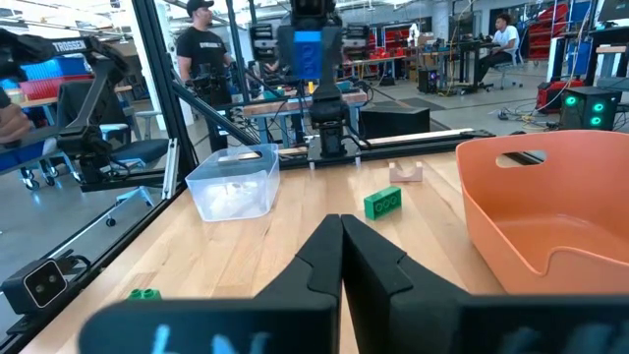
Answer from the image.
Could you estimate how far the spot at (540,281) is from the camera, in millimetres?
Roughly 223 mm
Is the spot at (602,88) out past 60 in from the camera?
Yep
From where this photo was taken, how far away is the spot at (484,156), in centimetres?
Roughly 40.3 cm
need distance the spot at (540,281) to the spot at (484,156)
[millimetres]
Roughly 213 mm
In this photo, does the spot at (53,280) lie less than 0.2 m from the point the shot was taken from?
Nope
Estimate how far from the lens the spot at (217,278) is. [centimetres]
Roughly 39.2 cm
